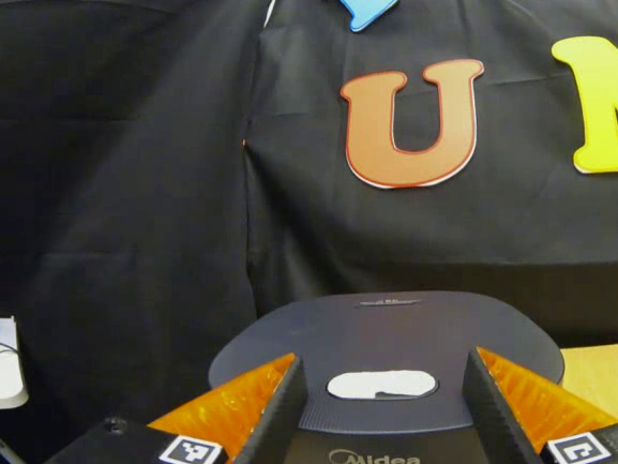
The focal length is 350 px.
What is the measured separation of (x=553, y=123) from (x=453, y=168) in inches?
7.76

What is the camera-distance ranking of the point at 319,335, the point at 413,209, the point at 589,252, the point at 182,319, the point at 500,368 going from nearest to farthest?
1. the point at 500,368
2. the point at 319,335
3. the point at 589,252
4. the point at 413,209
5. the point at 182,319

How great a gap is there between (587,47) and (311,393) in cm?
66.9

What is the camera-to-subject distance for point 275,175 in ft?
2.456

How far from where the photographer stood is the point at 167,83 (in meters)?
0.727

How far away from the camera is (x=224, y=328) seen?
0.750 m

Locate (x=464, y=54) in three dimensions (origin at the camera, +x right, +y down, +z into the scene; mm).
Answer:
(277, -396, 521)

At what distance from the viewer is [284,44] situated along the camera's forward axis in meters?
0.805

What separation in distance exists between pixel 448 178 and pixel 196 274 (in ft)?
1.886

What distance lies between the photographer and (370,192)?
24.43 inches

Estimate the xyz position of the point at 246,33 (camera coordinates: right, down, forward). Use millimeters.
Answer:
(-222, -642, 827)

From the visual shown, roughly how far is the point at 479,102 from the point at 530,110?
95 mm

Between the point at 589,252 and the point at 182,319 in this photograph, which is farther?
the point at 182,319

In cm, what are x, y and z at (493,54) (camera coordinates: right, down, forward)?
(32.0, -38.4, 48.2)

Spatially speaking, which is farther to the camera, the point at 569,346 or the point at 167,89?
the point at 167,89

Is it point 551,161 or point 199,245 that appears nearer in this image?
point 551,161

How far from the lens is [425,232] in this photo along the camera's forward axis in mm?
556

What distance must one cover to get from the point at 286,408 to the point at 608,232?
1.742 ft

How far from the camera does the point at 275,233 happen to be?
2.535ft

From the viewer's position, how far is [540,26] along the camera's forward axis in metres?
0.404

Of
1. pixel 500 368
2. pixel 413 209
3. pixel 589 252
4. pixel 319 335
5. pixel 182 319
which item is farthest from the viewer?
pixel 182 319

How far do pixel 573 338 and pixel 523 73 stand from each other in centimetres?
54.5

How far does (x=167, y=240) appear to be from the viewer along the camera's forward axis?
2.361ft
